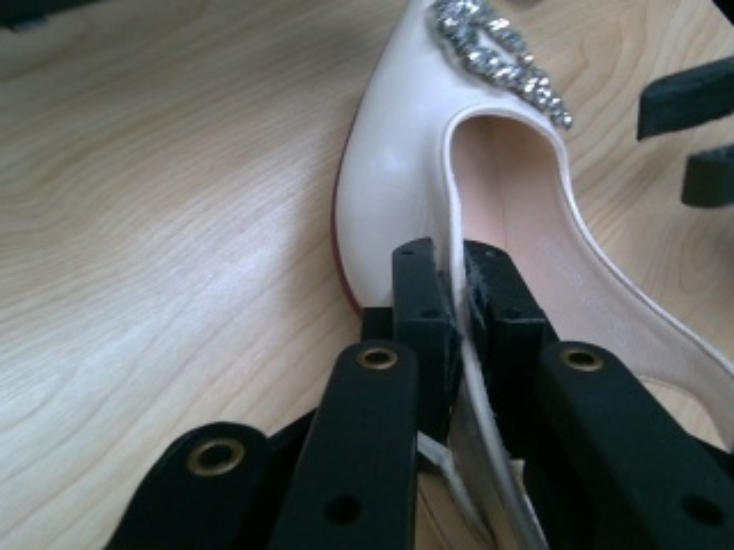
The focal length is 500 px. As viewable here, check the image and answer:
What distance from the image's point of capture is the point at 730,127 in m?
0.31

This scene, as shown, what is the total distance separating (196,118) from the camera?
0.17 metres

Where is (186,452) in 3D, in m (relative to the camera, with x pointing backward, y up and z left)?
(-0.060, -0.021, 0.021)

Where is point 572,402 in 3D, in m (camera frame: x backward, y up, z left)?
(-0.062, -0.016, -0.026)

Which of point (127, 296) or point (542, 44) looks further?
point (542, 44)

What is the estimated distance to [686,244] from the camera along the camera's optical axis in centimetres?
24.8

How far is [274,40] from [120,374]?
0.13 meters

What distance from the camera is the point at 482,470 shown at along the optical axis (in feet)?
0.26

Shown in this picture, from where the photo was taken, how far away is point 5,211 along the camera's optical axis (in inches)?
5.35

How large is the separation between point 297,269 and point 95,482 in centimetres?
7.7

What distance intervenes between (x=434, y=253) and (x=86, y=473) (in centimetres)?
9.8

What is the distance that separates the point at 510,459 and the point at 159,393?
0.310ft

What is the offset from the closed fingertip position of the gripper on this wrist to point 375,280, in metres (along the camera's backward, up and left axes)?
(-0.027, 0.006, 0.014)

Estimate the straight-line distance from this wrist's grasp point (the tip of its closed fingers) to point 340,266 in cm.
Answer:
5.6

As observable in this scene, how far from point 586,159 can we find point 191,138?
182 mm

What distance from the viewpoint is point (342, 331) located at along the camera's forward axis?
6.26 inches

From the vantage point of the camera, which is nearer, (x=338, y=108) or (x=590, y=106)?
(x=338, y=108)

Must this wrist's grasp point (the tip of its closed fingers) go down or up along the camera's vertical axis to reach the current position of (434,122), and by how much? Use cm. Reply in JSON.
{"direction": "up", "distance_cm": 4.9}

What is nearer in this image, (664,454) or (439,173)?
(664,454)

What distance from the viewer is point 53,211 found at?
0.14 metres

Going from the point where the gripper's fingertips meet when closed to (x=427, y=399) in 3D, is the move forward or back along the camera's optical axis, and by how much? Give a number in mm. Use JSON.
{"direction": "back", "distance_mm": 31}

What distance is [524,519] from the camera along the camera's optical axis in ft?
0.24

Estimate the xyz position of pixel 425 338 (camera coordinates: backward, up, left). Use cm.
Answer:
(-7.9, -1.0, -0.9)

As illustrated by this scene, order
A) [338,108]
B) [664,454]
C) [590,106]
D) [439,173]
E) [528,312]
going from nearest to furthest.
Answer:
[664,454], [528,312], [439,173], [338,108], [590,106]

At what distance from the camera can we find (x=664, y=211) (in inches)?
9.82

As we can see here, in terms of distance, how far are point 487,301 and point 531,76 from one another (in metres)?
0.10

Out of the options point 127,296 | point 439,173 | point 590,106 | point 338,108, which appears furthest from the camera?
point 590,106
